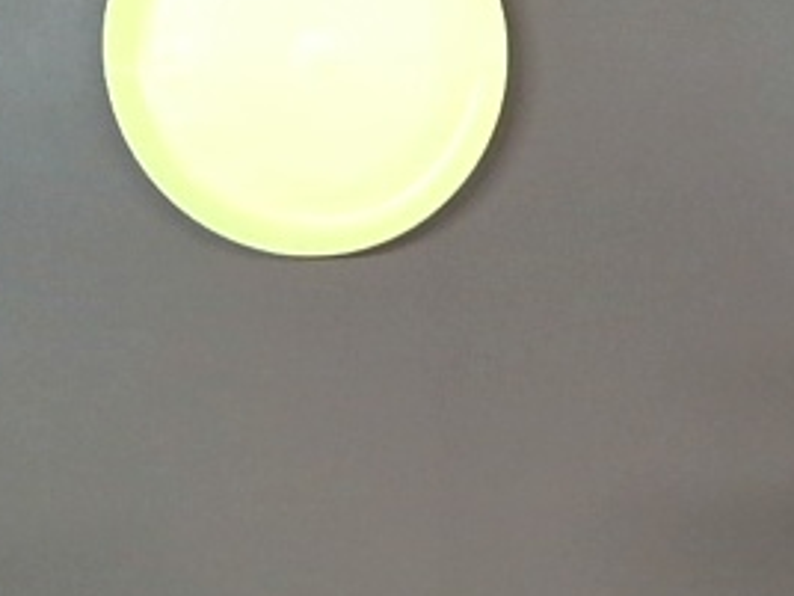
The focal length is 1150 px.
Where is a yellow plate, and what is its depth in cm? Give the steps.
Position in the image: (303, 19)
Edge pixels: (105, 48), (505, 48)
Size in pixels = 505 − 105 = 400 px
Actual size ≈ 18.2 cm
Distance from the camera = focal length × actual size ÷ size in pixels = 1150 × 18.2 ÷ 400 = 52.3 cm
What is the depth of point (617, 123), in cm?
54.3
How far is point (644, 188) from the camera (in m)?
0.547
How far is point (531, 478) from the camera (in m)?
0.569
